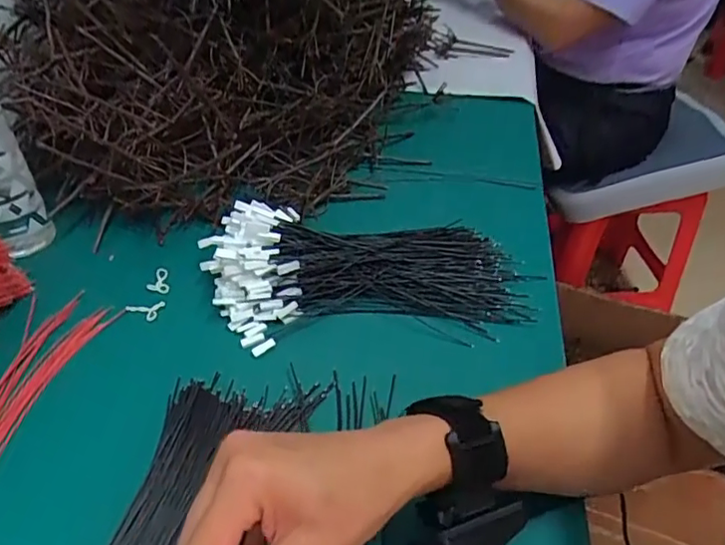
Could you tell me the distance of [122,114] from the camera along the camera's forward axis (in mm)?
525

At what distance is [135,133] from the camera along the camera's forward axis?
0.537m

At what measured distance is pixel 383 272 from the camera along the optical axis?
510 millimetres

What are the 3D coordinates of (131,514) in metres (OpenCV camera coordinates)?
(-0.143, 0.150, 0.350)

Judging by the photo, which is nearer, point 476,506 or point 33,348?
point 476,506

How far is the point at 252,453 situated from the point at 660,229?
1376 mm

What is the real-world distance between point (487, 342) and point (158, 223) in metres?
0.337

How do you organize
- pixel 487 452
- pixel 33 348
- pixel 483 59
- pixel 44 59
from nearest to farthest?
1. pixel 487 452
2. pixel 33 348
3. pixel 44 59
4. pixel 483 59

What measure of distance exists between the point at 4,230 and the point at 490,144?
0.681 m

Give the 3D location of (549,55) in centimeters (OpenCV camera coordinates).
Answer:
(33.5, -39.0, 102.2)

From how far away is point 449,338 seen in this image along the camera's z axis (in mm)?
478

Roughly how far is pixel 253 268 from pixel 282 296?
0.036 meters

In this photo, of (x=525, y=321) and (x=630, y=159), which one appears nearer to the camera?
(x=525, y=321)

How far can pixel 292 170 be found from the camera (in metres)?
0.602

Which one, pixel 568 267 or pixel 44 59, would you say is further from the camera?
pixel 568 267

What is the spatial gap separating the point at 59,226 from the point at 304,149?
263 mm

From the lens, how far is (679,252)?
1323 mm

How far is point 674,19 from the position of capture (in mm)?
1087

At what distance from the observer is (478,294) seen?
0.511 meters

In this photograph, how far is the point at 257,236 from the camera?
18.56 inches

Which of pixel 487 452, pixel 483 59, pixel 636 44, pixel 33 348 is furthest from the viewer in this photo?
pixel 636 44

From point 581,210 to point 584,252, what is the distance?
98 mm

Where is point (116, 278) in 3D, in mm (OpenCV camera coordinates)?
(-236, 6, 541)
